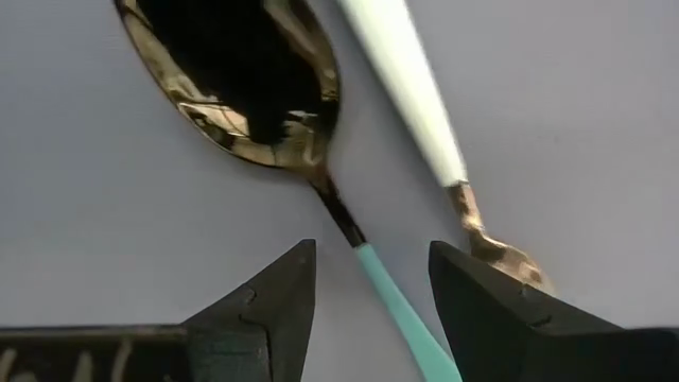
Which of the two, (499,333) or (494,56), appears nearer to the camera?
(499,333)

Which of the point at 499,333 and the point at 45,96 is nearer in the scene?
the point at 499,333

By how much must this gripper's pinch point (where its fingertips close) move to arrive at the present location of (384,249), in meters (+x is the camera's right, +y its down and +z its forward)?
(0.003, -0.001, 0.001)

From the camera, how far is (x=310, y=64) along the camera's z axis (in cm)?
9.0

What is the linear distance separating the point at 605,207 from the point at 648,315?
2.04 inches

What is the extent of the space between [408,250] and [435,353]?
0.04m

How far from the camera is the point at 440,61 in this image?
0.09 m

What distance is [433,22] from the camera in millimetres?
91

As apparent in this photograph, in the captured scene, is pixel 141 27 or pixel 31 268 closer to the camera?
pixel 141 27

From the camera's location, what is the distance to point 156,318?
0.375 feet

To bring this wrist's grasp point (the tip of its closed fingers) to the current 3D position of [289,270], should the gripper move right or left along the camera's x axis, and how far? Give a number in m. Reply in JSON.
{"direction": "left", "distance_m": 0.023}

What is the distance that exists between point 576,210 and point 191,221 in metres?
0.12

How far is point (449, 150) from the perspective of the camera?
0.10m

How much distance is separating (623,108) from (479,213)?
0.05 meters

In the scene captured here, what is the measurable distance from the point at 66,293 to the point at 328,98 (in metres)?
0.10

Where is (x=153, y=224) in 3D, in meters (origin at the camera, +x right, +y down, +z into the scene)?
(-0.057, 0.009, 0.104)

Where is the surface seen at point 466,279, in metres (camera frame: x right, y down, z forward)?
(0.029, 0.020, 0.080)

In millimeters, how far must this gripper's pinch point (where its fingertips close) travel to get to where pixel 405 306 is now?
24

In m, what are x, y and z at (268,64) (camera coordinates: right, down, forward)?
(-0.019, -0.034, 0.090)

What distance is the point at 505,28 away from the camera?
93 millimetres

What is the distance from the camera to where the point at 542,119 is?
10.1 centimetres

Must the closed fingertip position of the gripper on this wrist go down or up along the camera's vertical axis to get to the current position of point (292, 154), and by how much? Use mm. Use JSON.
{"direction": "up", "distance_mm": 30}

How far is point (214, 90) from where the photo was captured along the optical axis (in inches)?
3.60

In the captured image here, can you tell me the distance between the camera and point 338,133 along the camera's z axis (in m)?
0.10

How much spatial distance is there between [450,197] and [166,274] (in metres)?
0.09
